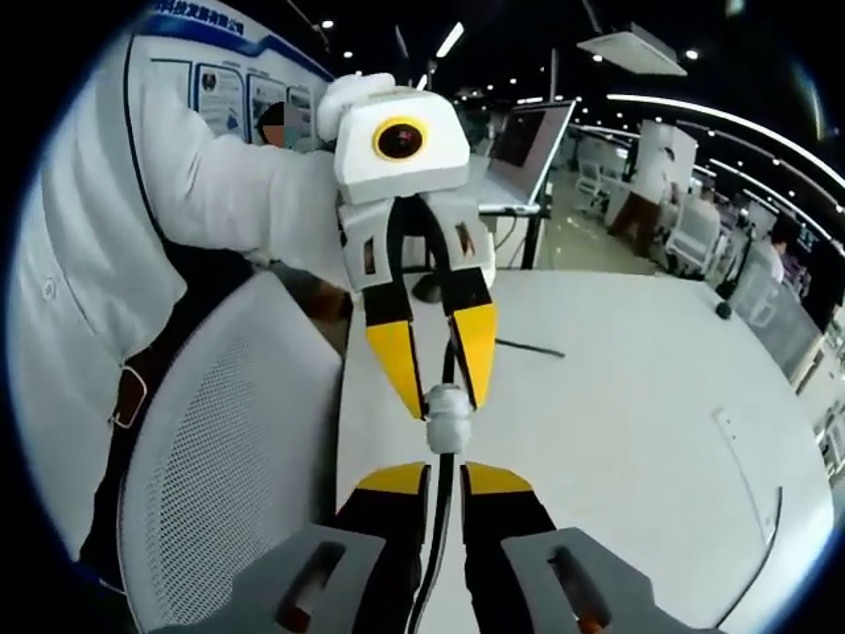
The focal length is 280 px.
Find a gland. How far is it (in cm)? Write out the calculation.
Location: (448, 400)
Endpoints: (425, 419), (470, 419)
Size in the image = 470 - 425 = 45 px
Actual size ≈ 2.0 cm
Depth = focal length × actual size / size in the image = 280 × 2.0 / 45 = 12.4 cm
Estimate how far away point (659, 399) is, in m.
0.317
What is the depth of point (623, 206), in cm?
263.3
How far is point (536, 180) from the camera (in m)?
0.455
